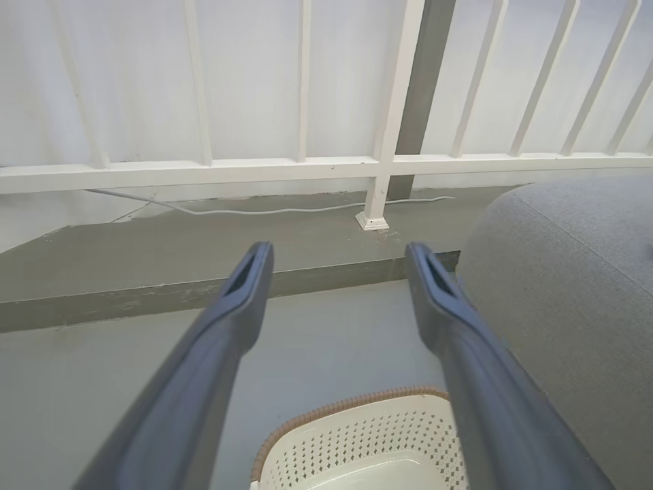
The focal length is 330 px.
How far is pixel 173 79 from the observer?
29.56 inches

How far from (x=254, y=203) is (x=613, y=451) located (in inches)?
33.23

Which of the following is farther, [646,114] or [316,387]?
[646,114]

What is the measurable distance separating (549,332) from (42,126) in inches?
37.81

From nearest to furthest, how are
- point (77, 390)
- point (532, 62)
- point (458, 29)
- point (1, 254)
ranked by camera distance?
point (77, 390) < point (1, 254) < point (458, 29) < point (532, 62)

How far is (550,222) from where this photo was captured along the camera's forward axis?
1.571 feet

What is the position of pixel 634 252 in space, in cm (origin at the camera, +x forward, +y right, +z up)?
(40.2, 38.6, -1.0)

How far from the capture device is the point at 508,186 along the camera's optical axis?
1135 millimetres

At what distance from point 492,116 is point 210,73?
2.652 ft

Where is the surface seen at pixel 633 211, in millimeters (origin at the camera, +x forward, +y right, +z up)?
(458, 439, 47)

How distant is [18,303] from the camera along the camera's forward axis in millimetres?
570

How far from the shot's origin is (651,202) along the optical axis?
0.480 meters

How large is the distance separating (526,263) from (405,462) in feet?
1.130

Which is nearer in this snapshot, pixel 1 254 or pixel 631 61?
pixel 1 254

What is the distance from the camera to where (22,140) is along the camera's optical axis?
1.999 feet

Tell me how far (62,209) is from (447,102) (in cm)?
101.0

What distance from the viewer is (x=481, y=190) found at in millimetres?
1091

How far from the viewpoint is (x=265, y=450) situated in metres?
0.358

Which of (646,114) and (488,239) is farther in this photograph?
(646,114)

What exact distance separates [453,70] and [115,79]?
83.1 cm

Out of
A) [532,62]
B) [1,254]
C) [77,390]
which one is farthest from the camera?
[532,62]

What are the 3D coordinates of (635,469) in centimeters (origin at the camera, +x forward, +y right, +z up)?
(36.2, 35.3, -25.8)

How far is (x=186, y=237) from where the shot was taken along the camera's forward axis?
0.758m
